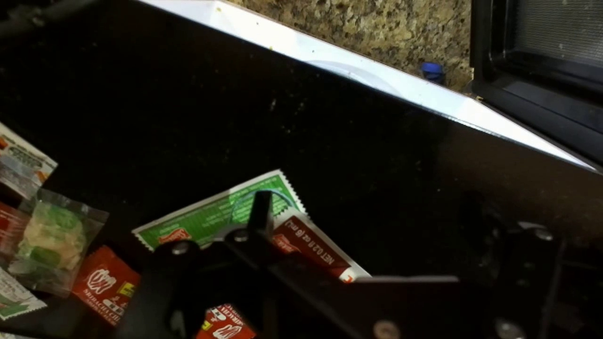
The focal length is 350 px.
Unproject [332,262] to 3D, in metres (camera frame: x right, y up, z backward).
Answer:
(0.017, -0.055, -0.205)

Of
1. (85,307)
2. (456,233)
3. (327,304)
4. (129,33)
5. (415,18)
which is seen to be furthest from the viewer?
(415,18)

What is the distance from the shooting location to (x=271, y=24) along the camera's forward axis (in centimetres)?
36.9

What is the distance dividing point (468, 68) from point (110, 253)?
0.433 m

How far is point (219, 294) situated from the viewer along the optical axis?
11.4cm

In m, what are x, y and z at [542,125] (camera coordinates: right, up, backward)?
(0.206, 0.039, -0.299)

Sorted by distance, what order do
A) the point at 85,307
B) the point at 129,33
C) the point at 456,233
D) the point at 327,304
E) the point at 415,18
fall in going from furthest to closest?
the point at 415,18
the point at 85,307
the point at 456,233
the point at 129,33
the point at 327,304

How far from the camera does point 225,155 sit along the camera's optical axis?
7.04 inches

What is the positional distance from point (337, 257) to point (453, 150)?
0.289 ft

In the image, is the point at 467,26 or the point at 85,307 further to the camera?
the point at 467,26

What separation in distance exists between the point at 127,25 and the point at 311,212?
126 millimetres

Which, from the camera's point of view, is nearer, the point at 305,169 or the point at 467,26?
the point at 305,169

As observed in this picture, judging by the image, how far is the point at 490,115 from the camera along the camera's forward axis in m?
0.352

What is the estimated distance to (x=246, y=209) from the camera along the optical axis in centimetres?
19.2

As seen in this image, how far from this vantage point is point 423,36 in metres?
0.420

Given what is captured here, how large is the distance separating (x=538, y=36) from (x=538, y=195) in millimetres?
197

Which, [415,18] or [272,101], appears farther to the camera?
[415,18]

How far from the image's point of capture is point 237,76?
0.161m

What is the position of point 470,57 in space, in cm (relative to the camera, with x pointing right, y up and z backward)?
(19.5, 13.2, -40.5)

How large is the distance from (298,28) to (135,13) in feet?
0.958

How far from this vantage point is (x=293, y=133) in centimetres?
17.2

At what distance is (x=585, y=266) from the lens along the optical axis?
11.0cm

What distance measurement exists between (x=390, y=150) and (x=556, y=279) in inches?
3.84
